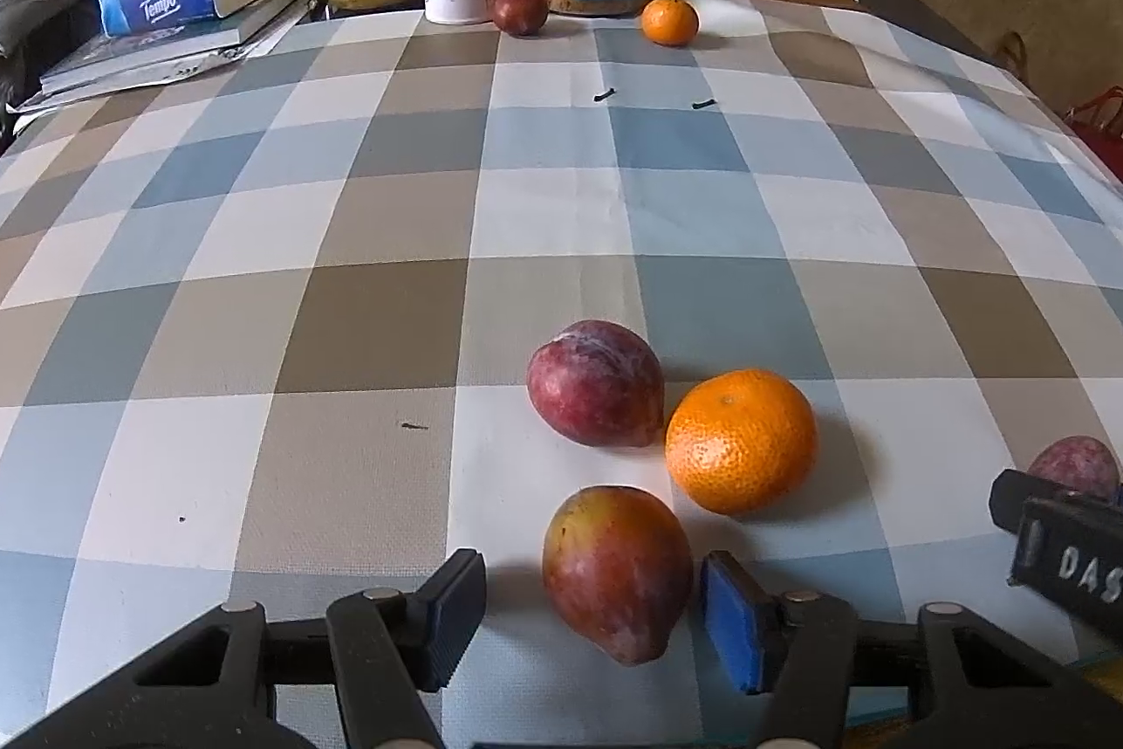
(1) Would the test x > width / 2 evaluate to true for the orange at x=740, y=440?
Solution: yes
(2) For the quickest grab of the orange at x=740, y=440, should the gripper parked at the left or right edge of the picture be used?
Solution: right
